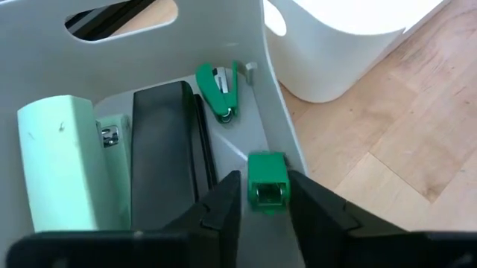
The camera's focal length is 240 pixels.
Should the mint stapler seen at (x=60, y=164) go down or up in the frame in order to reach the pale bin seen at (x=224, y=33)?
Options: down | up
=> up
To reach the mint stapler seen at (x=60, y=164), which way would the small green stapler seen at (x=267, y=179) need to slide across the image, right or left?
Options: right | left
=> left
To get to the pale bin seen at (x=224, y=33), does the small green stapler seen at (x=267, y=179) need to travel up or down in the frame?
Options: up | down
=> up
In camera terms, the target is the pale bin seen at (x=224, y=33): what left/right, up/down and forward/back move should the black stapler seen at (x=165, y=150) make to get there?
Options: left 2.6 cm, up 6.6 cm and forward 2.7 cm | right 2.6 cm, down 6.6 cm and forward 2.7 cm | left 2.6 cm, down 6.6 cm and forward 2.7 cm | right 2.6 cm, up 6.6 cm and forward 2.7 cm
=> right 2.6 cm, up 6.6 cm and forward 2.7 cm
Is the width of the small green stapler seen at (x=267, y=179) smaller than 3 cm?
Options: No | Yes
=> Yes
